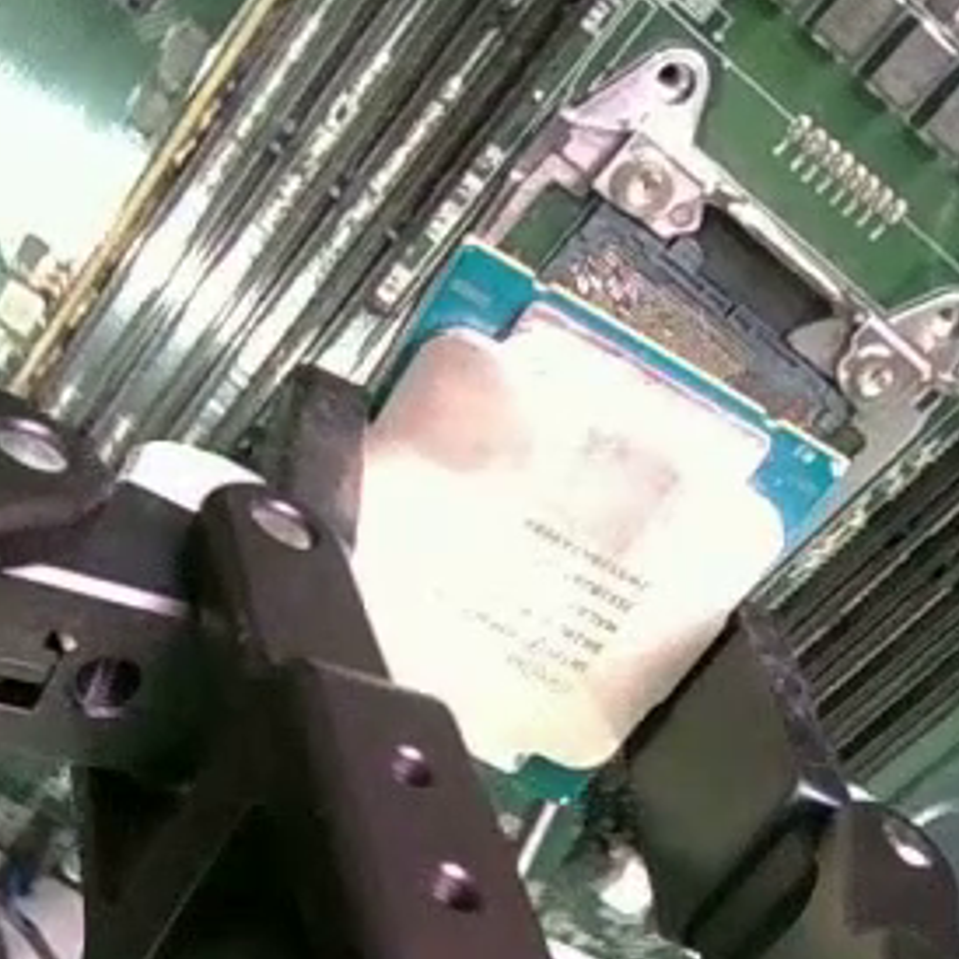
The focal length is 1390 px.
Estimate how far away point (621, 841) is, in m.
0.25
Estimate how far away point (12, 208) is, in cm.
20.8
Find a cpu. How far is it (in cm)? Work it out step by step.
Pixel: (593, 544)
Opposite edges: (369, 427), (709, 636)
Size in pixels = √((709 − 369)² + (636 − 427)²) = 399 px
Real size ≈ 4.4 cm
Depth = focal length × real size ÷ size in pixels = 1390 × 4.4 ÷ 399 = 15.3 cm
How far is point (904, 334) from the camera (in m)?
0.21
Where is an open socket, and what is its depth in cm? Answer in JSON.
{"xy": [715, 281], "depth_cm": 20.7}
